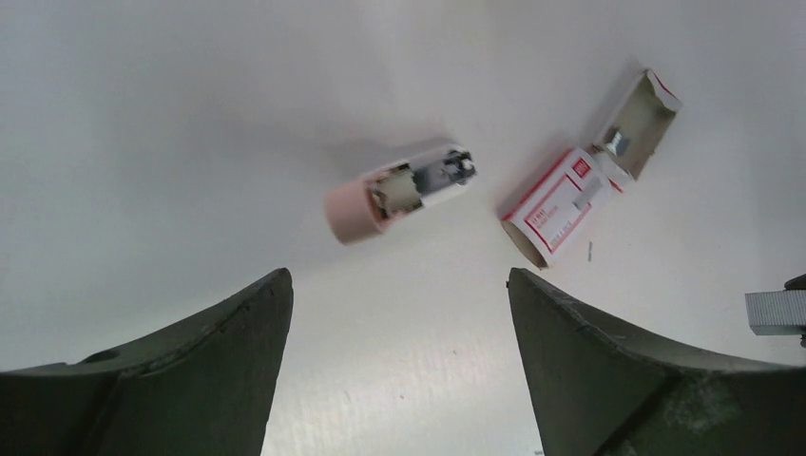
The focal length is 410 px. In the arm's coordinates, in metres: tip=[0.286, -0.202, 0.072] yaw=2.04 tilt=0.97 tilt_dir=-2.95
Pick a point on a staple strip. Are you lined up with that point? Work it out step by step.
Staple strip: at (774, 314)
Spot straight below the gripper: (354, 268)
Gap right in the picture ≈ 0.108 m
Gap up in the picture ≈ -0.011 m
Picture right, in the arm's axes = (cos(yaw), sin(yaw)) = (cos(2.04), sin(2.04)) = (-0.452, 0.892)
Picture up, in the arm's axes = (-sin(yaw), cos(yaw)) = (-0.892, -0.452)
Move = gap right × picture right + gap up × picture up = 0.108 × (-0.452, 0.892) + (-0.011) × (-0.892, -0.452) = (-0.039, 0.101) m
Goal = tip + move = (0.286, -0.202) + (-0.039, 0.101) = (0.247, -0.101) m
Distance to move = √((-0.039)² + 0.101²) = 0.108 m
Lined up (within 0.02 m)? 0.108 ≥ 0.02, so no
